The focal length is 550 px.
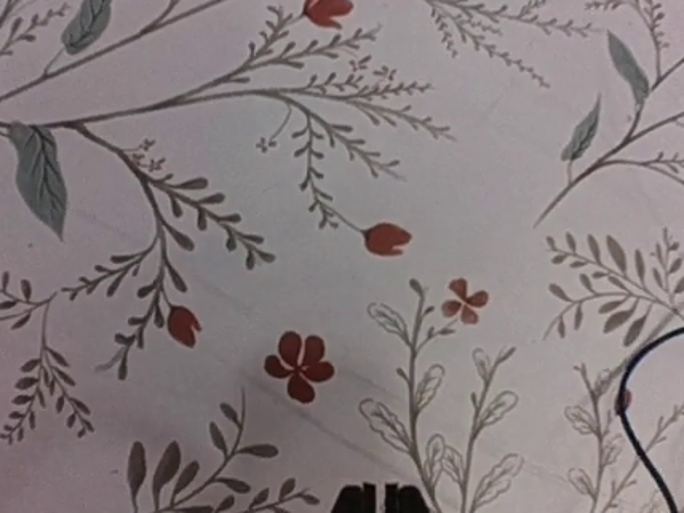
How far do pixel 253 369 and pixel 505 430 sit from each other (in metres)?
0.07

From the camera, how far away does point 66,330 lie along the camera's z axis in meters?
0.13

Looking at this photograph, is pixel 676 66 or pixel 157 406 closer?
pixel 157 406

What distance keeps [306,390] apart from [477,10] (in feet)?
0.41

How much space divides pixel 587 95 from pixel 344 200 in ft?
0.28

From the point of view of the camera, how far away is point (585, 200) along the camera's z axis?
148mm

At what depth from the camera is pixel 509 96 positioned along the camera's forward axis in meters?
0.15

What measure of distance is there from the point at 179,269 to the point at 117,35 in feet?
0.25

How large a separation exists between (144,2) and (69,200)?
6.7cm

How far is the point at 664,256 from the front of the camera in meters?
0.15

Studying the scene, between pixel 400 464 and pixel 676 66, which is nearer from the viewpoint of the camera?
pixel 400 464

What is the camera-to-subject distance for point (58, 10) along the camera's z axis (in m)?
0.15

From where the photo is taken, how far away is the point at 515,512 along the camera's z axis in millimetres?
130

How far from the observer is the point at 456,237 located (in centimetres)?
14.3

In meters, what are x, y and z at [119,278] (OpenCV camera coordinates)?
(-0.058, 0.006, 0.135)

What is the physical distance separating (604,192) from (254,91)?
0.11m

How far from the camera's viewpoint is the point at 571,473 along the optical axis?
133 mm

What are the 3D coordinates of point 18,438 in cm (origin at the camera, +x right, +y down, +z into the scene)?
(-8.8, 5.0, 12.5)

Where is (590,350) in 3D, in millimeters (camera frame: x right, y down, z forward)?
(69, 27, 140)

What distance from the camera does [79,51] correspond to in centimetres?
14.7

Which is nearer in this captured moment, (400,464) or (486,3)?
(400,464)
